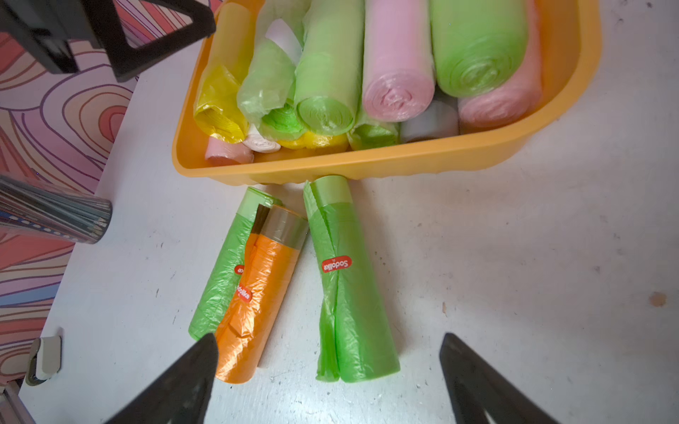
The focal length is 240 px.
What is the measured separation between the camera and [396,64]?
147 millimetres

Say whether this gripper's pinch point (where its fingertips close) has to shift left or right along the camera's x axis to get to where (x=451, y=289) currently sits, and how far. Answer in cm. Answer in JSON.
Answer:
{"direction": "right", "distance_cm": 9.4}

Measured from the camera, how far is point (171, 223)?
362 millimetres

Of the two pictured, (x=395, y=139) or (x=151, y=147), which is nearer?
(x=395, y=139)

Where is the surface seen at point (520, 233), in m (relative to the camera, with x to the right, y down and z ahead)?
(0.139, 0.015, 0.172)

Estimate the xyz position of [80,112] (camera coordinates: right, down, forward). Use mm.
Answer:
(-554, -208, 531)

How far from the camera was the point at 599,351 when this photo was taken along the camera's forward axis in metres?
0.140

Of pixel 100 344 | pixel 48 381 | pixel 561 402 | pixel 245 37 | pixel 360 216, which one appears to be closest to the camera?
pixel 561 402

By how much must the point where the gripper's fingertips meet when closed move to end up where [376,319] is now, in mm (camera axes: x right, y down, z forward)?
(34, 22, 75)

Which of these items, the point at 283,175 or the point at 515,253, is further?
the point at 283,175

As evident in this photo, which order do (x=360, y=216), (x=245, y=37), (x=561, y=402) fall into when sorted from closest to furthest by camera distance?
(x=561, y=402)
(x=360, y=216)
(x=245, y=37)

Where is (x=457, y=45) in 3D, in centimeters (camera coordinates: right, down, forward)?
(7.4, -8.9, 13.6)

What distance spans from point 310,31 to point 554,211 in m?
0.216

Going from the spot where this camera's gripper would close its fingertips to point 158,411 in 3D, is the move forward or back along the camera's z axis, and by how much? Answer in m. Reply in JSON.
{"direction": "back", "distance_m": 0.034}

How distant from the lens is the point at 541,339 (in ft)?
0.500

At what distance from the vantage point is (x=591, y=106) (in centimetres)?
17.3

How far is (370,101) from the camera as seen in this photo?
16.9 cm

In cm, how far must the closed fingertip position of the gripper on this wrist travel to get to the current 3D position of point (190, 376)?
4.8

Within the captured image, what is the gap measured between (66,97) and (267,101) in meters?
0.637

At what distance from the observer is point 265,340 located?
0.729ft

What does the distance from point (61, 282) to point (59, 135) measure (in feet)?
0.949

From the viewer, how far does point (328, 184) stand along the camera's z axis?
0.207 m

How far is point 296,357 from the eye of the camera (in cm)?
22.2

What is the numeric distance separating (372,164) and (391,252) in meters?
0.083

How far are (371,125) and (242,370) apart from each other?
22.4cm

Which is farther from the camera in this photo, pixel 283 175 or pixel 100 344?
pixel 100 344

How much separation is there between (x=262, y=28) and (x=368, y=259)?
0.210 metres
